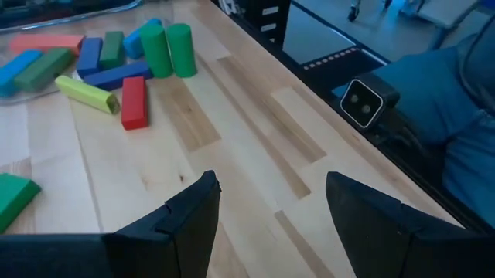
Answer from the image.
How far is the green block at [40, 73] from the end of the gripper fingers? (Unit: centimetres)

34.0 cm

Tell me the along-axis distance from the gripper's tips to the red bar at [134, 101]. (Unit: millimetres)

182 mm

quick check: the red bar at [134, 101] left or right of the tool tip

Left

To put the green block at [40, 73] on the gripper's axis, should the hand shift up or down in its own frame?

Up

